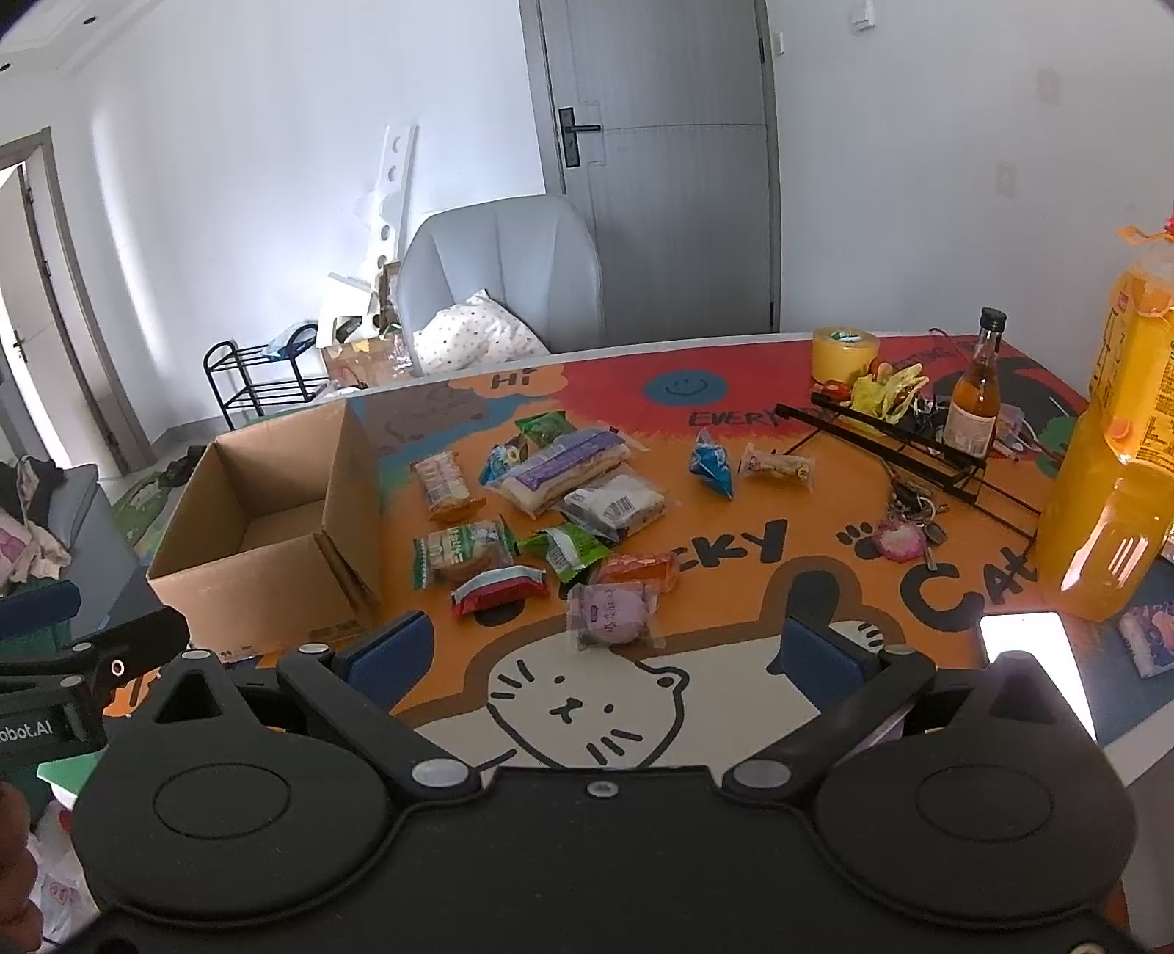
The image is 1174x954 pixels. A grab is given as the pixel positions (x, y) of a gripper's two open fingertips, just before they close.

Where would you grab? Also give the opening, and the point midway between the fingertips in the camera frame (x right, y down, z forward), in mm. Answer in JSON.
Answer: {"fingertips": [[684, 485], [734, 466]], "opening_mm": 50, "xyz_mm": [90, -7, 458]}

